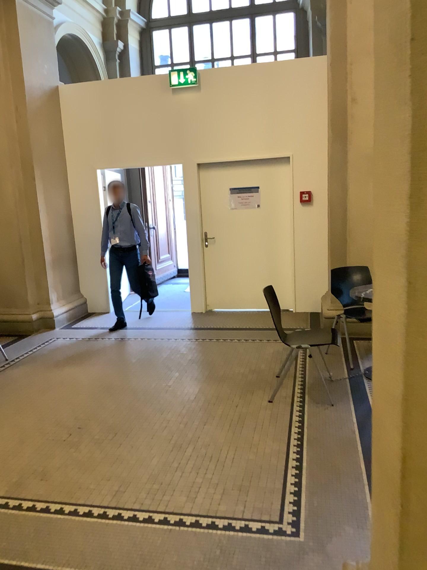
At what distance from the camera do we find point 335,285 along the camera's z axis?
13.1ft

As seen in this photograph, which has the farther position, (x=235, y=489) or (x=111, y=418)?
(x=111, y=418)

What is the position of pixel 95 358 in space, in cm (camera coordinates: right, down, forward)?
(-115, 79, 468)

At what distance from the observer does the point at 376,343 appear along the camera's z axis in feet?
3.97

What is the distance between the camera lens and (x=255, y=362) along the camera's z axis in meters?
4.40

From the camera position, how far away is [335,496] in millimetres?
2402

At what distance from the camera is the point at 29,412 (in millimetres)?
3590

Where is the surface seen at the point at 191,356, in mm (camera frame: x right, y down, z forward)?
(-209, 760, 4656)

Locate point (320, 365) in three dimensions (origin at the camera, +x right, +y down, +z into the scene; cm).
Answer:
(87, 70, 384)

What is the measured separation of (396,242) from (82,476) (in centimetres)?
239

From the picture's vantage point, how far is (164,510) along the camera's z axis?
2.37 metres

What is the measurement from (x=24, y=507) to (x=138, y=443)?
781 mm

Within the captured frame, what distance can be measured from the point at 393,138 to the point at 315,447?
2313 mm

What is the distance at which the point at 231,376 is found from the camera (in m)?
4.09

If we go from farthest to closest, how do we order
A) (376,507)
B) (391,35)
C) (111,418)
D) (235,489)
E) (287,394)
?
(287,394) > (111,418) > (235,489) > (376,507) > (391,35)

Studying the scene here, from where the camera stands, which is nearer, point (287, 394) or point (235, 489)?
point (235, 489)

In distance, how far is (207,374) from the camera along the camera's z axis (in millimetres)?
4180

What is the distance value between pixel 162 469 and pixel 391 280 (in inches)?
83.3

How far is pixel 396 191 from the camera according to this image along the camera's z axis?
0.97 m

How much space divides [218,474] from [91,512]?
0.70 m

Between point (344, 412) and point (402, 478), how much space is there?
241 centimetres

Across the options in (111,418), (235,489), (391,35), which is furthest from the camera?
(111,418)
